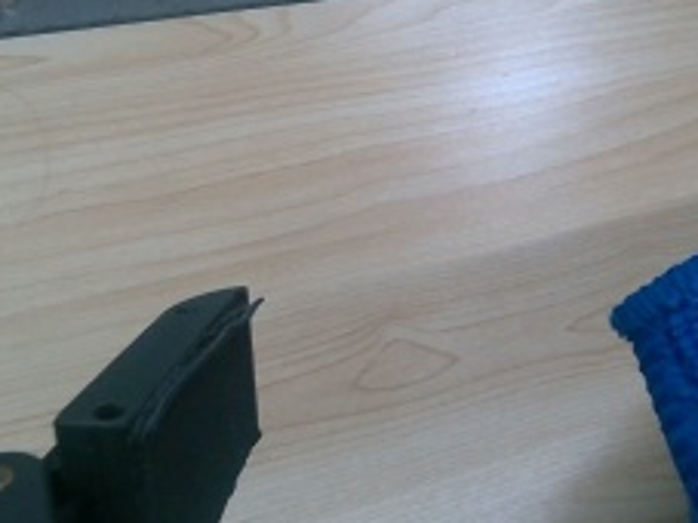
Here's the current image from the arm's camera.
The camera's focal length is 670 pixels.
depth of the surface at (235,346)
Report lengths in inches.
roughly 3.6 inches

How far is the surface at (484,521) from me, looking through this camera in inches?
roughly 6.5 inches

Next, the distance between the surface at (594,287) and the surface at (235,346). Report lengths in inches.
roughly 6.0 inches

